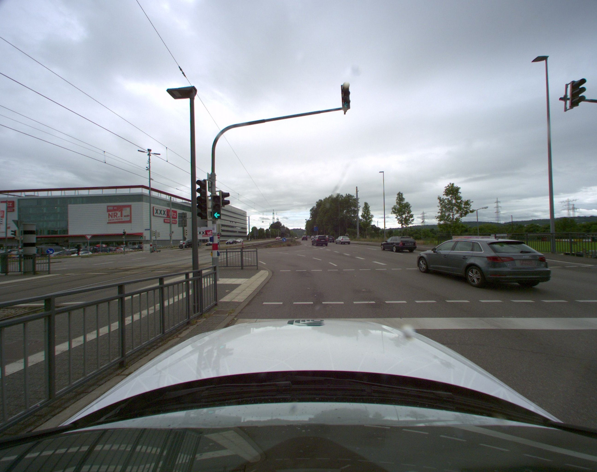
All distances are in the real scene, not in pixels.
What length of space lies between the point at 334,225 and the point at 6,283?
6357cm

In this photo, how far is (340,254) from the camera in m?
18.7

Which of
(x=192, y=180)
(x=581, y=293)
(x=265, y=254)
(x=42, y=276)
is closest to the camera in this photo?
(x=192, y=180)

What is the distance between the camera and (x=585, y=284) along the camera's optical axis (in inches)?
263

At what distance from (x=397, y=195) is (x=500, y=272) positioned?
105 ft

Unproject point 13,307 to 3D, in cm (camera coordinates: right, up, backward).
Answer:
(-697, -173, -538)

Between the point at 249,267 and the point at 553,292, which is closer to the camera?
the point at 553,292

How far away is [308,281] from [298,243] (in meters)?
29.1

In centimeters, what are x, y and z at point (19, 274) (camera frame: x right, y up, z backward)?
(-1434, -197, -1129)

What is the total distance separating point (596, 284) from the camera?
263 inches

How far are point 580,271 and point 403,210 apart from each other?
83.7 ft

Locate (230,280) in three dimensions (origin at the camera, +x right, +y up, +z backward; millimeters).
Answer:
(-2558, -1601, -7906)

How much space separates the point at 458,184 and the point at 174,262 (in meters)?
27.4

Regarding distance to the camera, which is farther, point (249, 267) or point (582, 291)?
point (249, 267)

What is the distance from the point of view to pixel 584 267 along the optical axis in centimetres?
956

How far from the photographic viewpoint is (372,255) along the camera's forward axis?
17.6 metres

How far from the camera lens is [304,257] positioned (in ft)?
54.5

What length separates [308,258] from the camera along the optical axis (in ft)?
52.2

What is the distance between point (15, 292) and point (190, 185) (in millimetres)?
7879

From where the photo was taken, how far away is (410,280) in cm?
759

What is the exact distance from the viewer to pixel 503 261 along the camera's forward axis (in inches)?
225

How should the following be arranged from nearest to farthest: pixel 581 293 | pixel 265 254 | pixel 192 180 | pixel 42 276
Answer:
1. pixel 192 180
2. pixel 581 293
3. pixel 42 276
4. pixel 265 254
